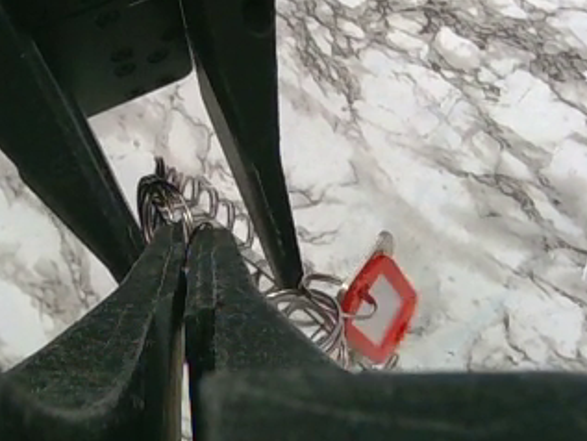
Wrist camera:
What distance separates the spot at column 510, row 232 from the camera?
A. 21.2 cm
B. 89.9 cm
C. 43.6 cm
C. 43.6 cm

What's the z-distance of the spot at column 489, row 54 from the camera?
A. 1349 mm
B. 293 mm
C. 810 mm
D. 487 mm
D. 487 mm

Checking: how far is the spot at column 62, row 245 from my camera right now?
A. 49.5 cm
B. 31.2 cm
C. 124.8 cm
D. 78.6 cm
A. 49.5 cm

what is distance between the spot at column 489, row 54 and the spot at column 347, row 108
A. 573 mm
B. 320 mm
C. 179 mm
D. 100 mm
D. 100 mm

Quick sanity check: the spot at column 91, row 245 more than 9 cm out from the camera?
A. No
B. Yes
B. Yes

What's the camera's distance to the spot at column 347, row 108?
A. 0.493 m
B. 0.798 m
A. 0.493 m

